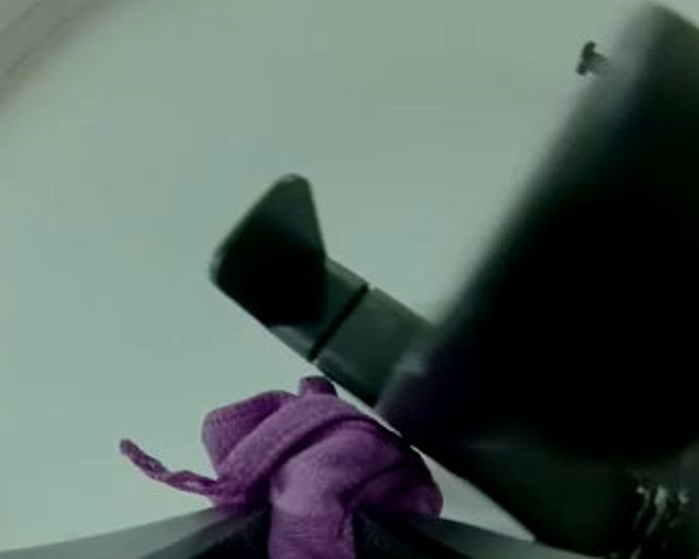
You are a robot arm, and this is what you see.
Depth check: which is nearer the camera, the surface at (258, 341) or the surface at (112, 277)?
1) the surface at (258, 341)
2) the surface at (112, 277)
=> 1
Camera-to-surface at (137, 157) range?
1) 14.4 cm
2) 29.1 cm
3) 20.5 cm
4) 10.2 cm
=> 2
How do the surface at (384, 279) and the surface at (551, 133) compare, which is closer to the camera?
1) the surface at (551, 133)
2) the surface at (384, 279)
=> 2
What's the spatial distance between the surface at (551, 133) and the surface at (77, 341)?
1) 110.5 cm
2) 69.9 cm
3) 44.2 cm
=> 3
